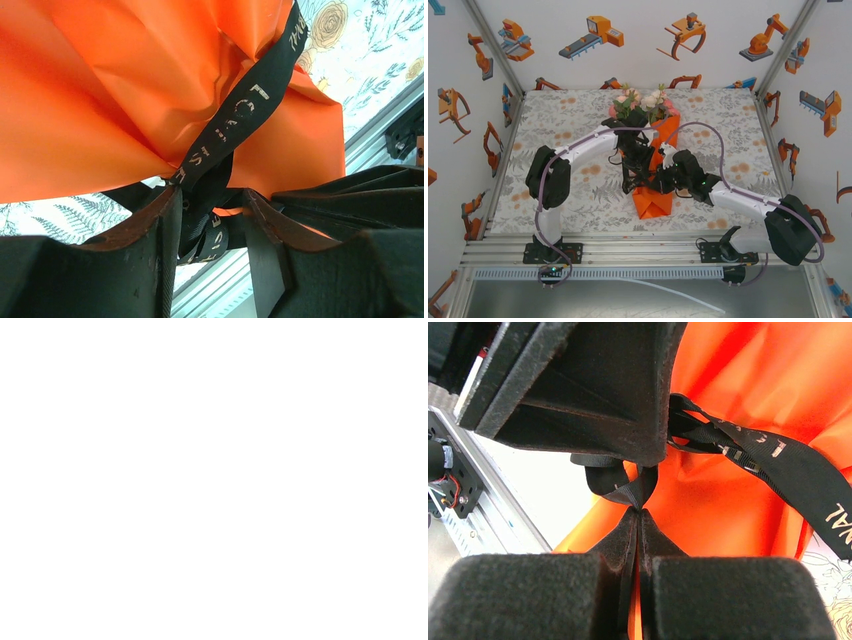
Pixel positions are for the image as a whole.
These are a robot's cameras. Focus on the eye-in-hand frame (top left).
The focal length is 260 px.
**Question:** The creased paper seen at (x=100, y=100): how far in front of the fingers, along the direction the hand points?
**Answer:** 2.3 cm

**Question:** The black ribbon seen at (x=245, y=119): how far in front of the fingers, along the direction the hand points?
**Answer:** 1.9 cm

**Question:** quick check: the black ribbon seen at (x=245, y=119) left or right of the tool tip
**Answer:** right

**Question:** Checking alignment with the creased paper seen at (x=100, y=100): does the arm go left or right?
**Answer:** left

